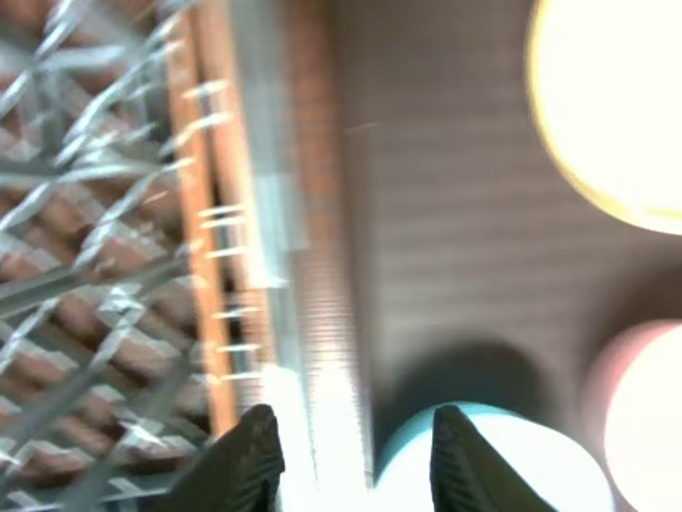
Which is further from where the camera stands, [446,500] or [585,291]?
[585,291]

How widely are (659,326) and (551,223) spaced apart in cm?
9.1

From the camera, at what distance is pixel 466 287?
282 millimetres

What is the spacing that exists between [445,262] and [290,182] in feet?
0.32

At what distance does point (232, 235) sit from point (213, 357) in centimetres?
6.5

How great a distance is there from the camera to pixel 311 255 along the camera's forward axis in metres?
0.27

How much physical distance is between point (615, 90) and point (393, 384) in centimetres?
20.6

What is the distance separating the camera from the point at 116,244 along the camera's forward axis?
0.845 feet

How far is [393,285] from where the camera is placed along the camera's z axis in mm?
279

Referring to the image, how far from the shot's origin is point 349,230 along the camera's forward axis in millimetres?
273

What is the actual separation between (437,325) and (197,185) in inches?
5.99

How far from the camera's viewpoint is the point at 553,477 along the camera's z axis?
0.27 m

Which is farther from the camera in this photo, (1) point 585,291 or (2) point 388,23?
(1) point 585,291

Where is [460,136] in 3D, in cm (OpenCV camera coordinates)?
(6.6, -6.6, 27.1)

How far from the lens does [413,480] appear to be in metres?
0.29

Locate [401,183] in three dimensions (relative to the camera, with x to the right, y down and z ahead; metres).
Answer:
(0.033, -0.040, 0.272)

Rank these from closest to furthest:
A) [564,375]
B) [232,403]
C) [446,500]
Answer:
[446,500], [232,403], [564,375]

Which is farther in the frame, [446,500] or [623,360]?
[623,360]

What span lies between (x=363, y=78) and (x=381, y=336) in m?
0.14

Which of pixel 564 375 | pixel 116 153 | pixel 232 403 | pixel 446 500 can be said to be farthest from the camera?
pixel 564 375

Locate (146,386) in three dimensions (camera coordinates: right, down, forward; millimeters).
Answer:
(-106, 71, 270)

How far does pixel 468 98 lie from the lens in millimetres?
269

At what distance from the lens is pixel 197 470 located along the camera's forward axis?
0.222 ft
